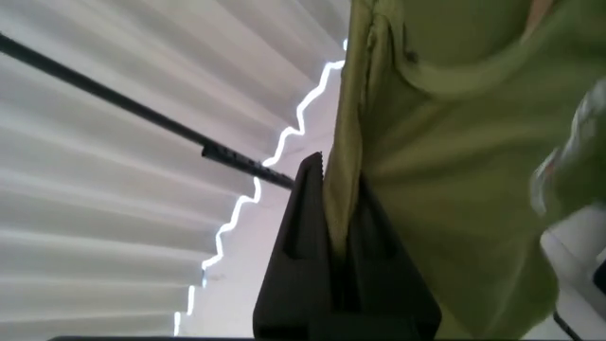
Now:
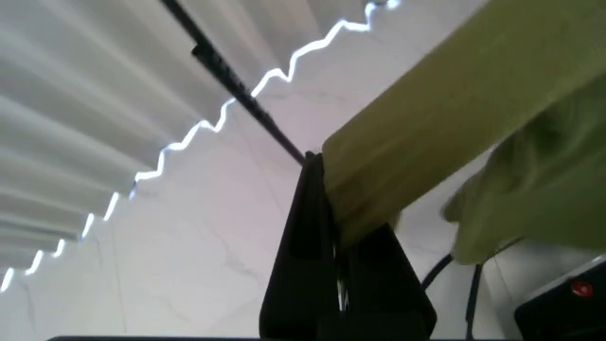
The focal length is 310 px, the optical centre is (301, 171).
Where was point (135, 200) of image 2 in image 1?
[208, 286]
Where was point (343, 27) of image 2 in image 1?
[331, 69]
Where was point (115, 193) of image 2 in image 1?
[191, 286]
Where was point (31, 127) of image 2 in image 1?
[110, 254]
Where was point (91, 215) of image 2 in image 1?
[177, 313]
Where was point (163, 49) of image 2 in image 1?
[189, 151]
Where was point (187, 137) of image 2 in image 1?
[234, 216]
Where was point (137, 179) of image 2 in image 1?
[204, 267]
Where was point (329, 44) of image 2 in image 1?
[326, 86]
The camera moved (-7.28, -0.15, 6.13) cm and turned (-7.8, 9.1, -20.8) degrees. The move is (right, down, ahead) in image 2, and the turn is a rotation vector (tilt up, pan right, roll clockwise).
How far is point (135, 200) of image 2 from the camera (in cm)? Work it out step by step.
Same point in image 1: (208, 286)
Lens distortion: small
Corrected for the turn = (208, 286) rotated by (7.8, -9.1, 20.8) degrees = (127, 197)
Disparity in x = 127 - 135 = -8 px, too small to triangulate
Depth ≈ 151.1 cm
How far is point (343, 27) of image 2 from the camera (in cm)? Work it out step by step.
Same point in image 1: (331, 69)
Lens distortion: small
Corrected for the turn = (331, 69) rotated by (7.8, -9.1, 20.8) degrees = (326, 32)
Disparity in x = 326 - 343 = -17 px
Pixels from centre = 326 - 301 = 25 px
Depth = (focal length · move right - pixels from centre · move ahead) / disparity = (310 · (-7.28) - 25 · 6.13) / (-17) = (-2256.8 - 153.25) / (-17) = -2410.05 / (-17) = 141.8 cm
